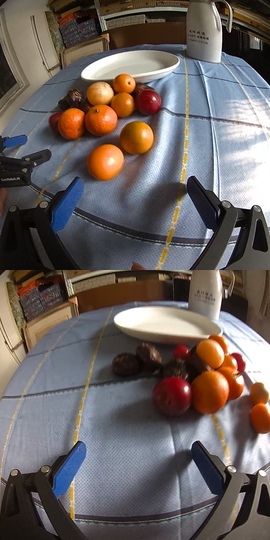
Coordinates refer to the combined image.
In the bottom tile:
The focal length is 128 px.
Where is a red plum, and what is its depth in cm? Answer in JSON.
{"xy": [172, 395], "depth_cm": 11.5}
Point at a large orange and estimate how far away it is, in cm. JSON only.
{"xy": [210, 391], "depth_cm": 10.8}
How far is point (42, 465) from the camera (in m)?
0.108
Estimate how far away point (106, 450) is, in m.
0.120
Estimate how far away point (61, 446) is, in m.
0.123
